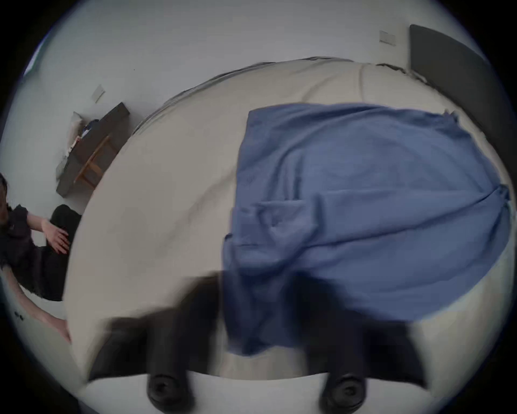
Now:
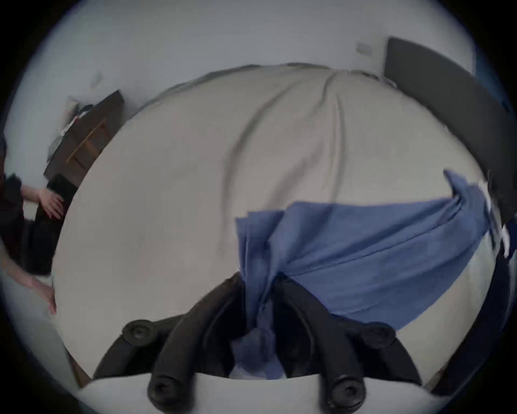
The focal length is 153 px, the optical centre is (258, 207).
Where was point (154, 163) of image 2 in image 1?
[132, 226]
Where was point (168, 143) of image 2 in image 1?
[147, 191]
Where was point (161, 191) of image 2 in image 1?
[136, 286]
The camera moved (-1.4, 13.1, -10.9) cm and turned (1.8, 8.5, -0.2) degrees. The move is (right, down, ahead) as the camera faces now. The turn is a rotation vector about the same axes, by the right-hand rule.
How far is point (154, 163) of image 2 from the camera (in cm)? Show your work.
In image 1: (132, 226)
Lens distortion: too large to triangulate
Estimated depth ≈ 27.0 cm
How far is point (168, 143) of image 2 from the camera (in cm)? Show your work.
In image 1: (147, 191)
Lens distortion: too large to triangulate
Estimated depth ≈ 30.4 cm
